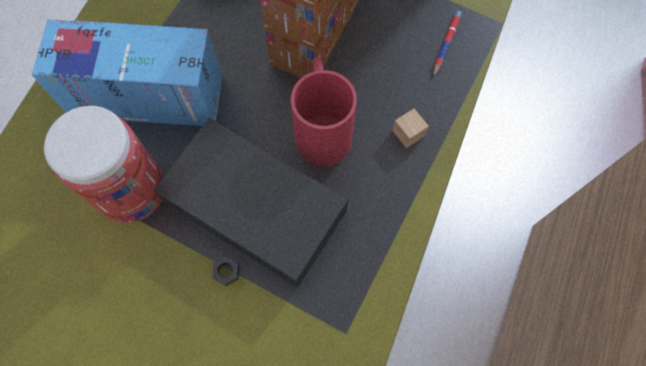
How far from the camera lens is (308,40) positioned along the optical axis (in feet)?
1.992

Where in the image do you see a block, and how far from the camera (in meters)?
(410, 128), 0.639 meters

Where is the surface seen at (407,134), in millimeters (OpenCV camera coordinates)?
(94, -54, 636)

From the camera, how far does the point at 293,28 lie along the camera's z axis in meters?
0.598

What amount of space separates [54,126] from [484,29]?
1.667 feet

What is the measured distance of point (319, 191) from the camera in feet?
1.954

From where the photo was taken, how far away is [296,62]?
26.03 inches

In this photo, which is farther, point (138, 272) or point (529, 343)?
point (529, 343)

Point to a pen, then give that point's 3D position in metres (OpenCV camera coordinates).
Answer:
(447, 41), at (0.153, -0.173, 0.699)

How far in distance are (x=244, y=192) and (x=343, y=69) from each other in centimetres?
20.8

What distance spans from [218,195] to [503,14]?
427 mm

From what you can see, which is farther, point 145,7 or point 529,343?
point 529,343

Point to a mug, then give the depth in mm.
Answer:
(323, 108), 652 mm

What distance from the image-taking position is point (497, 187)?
5.294 ft

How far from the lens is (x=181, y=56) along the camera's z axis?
58.9cm

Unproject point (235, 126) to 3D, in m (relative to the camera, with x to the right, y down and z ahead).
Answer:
(-0.102, -0.066, 0.668)

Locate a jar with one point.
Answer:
(103, 163)

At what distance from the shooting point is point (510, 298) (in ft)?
4.950

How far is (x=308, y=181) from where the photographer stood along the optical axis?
59.9 centimetres

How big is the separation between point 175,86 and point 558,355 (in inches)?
33.72

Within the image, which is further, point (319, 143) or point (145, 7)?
point (145, 7)
